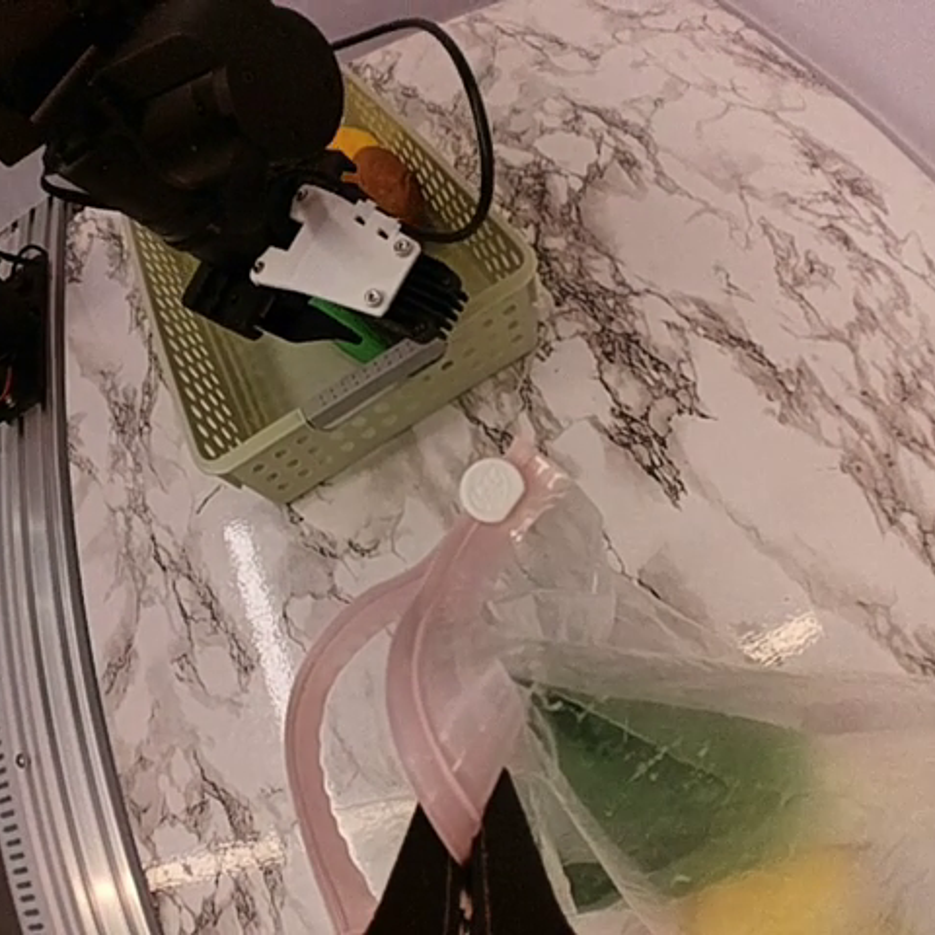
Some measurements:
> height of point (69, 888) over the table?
around 0.0 cm
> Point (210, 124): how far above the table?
around 24.3 cm
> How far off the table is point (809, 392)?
around 0.0 cm
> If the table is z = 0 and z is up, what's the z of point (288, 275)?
around 14.6 cm
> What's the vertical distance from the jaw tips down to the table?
around 24.8 cm
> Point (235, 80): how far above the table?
around 25.4 cm
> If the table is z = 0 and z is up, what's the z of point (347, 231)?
around 15.1 cm
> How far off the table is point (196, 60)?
around 26.4 cm
